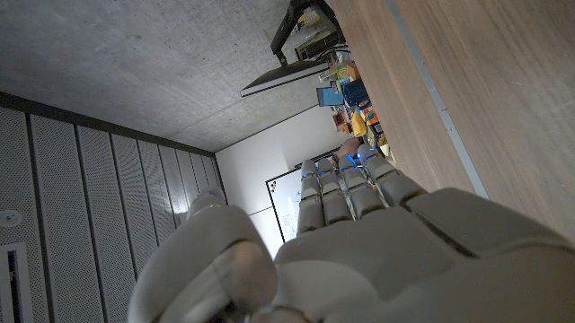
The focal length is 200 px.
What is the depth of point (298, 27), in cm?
119.1
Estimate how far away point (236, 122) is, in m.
2.152
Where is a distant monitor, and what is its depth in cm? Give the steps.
Pixel: (292, 73)
Opposite edges: (244, 88), (325, 62)
Size in the image = sqrt((325 - 244)^2 + (88 - 62)^2) = 85 px
Physical size ≈ 35.0 cm
Depth = focal length * physical size / size in the image = 200 * 35.0 / 85 = 82.4 cm
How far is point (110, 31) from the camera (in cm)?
94.7
